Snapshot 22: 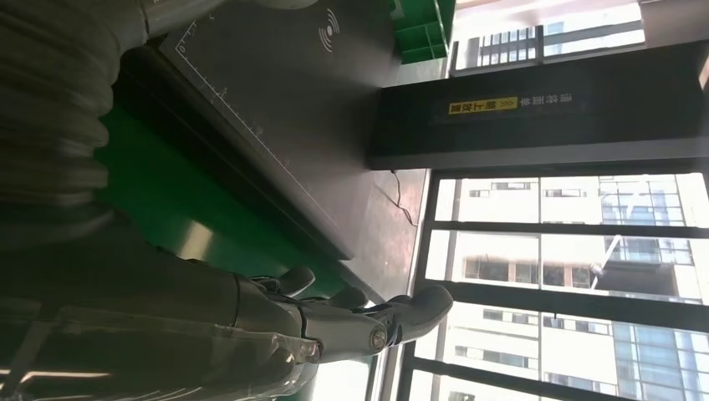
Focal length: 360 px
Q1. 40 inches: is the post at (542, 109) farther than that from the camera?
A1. no

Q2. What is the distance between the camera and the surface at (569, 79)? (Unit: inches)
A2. 18.1

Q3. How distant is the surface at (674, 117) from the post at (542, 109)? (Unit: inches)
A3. 5.2

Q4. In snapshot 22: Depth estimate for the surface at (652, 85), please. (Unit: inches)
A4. 16.3

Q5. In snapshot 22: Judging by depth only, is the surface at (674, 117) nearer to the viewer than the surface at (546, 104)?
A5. yes

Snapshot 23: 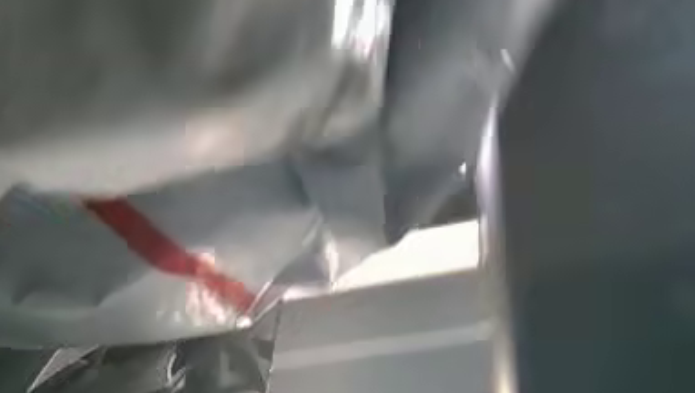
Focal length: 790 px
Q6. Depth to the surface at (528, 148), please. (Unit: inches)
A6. 14.9

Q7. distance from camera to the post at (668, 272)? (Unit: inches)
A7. 16.0

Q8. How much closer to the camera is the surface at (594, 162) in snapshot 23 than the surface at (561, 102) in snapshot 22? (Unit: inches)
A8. 2.6

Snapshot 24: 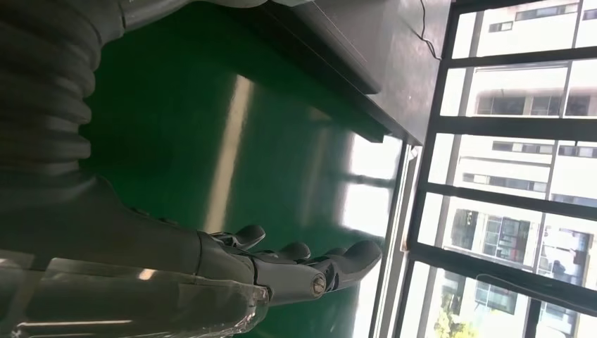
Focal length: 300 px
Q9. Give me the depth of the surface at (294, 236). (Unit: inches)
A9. 17.9

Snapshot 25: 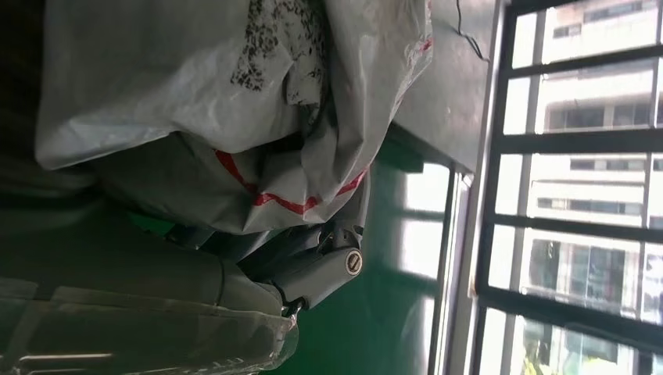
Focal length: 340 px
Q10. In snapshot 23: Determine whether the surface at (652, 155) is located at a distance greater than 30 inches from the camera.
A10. no

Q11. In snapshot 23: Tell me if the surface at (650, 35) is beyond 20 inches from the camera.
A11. no

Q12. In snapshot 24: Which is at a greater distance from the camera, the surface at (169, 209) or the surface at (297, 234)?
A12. surface at (297, 234)

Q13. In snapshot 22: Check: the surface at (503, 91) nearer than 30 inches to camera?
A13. yes

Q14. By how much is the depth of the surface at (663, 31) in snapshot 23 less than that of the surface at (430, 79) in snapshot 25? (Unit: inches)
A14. 3.8

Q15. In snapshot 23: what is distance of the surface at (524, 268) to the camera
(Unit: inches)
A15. 15.9

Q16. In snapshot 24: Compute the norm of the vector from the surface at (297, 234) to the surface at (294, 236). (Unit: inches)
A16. 0.2

